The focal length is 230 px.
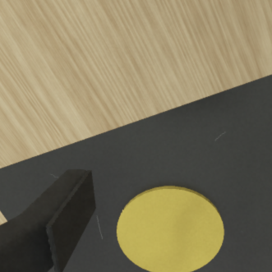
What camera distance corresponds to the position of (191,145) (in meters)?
0.189

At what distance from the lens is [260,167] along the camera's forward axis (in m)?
0.185

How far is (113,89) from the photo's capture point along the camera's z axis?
185 mm

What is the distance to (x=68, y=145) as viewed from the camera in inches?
8.28

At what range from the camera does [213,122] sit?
17.8 centimetres

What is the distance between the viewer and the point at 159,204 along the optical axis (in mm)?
212

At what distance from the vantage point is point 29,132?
0.697ft

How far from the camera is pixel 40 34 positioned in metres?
0.180
